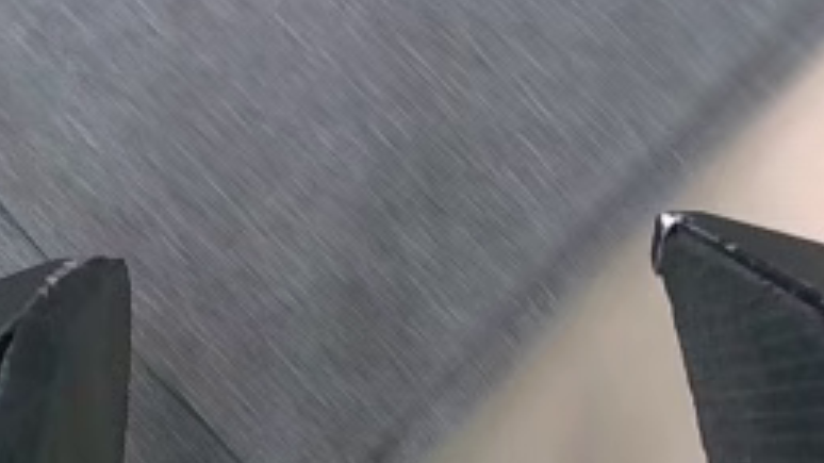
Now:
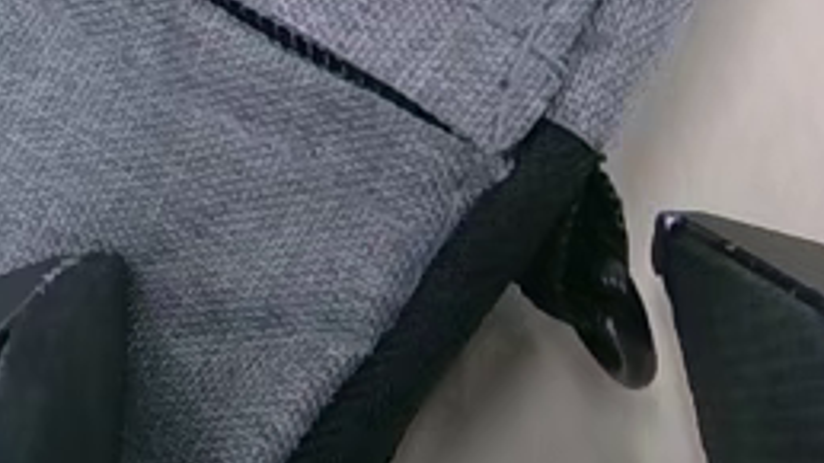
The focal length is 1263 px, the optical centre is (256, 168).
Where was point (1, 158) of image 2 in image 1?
out of view
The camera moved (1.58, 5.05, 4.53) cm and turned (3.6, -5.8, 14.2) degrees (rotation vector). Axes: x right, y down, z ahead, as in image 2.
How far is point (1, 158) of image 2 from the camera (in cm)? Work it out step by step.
Same point in image 1: out of view, so can't triangulate
Depth ≈ 10.1 cm
